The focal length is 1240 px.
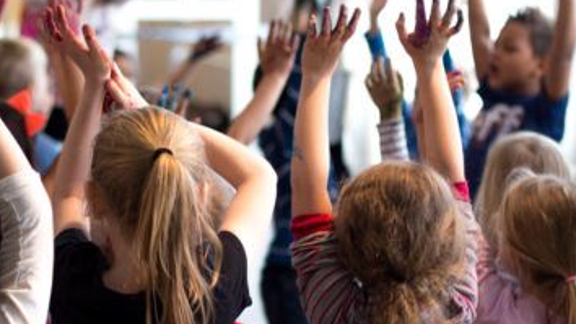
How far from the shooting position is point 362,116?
17.5ft

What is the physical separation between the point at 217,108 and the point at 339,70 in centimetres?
288

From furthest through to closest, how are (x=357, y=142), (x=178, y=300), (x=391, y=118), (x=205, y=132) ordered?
(x=357, y=142) → (x=391, y=118) → (x=205, y=132) → (x=178, y=300)

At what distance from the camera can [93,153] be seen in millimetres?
1597

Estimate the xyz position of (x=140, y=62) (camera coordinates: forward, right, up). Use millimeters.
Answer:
(7874, -939, 633)

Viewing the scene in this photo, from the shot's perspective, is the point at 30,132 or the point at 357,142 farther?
the point at 357,142

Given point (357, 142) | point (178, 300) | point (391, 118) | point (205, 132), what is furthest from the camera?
point (357, 142)

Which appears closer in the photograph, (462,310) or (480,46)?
(462,310)

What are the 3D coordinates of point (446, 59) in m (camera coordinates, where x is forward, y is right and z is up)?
(2.77, 0.35, 0.23)

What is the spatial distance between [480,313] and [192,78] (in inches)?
209

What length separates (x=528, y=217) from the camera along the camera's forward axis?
76.3 inches

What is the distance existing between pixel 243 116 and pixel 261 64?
0.13 metres

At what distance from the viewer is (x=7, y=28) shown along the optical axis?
6.28 metres

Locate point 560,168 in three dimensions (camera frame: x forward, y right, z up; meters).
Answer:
(2.34, 0.51, -0.01)

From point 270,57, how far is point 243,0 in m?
3.40

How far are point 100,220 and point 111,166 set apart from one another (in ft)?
0.29

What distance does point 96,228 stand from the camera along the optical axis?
1.65m

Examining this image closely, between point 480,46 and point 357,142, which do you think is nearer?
point 480,46

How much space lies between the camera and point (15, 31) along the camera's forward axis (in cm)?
678

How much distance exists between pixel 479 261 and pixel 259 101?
0.54 meters

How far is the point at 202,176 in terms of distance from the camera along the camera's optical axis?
1620mm

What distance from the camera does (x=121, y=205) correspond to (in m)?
1.55

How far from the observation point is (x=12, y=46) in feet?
8.65
